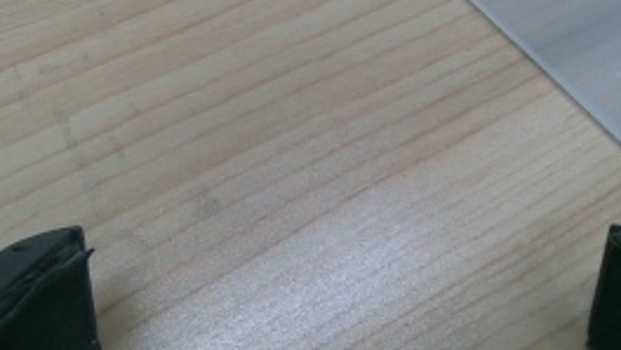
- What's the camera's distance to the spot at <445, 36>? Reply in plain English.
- It's 13.9 cm away.
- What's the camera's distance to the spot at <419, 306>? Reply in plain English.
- It's 10.3 cm away.
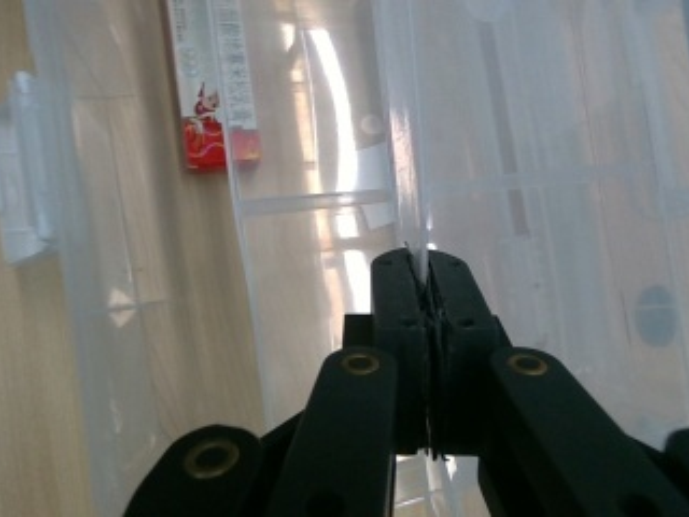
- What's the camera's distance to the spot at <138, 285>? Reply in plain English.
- It's 27.3 cm away.
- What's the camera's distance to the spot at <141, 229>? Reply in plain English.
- It's 27.5 cm away.
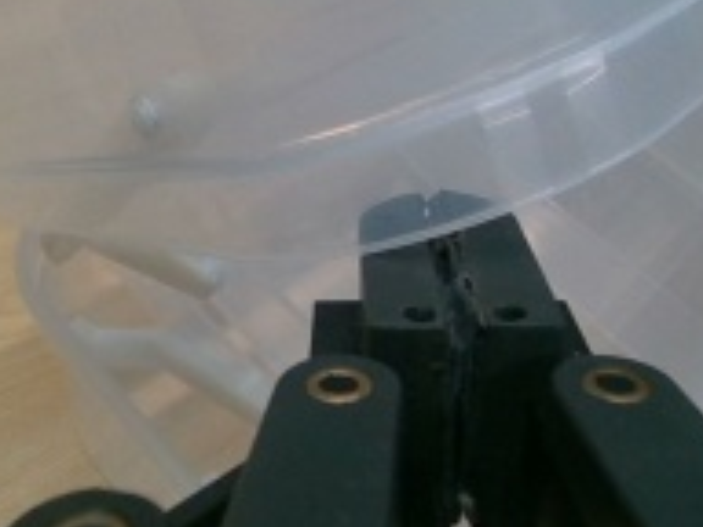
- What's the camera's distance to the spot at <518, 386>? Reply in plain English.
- It's 8.1 cm away.
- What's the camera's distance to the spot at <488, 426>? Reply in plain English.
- It's 8.2 cm away.
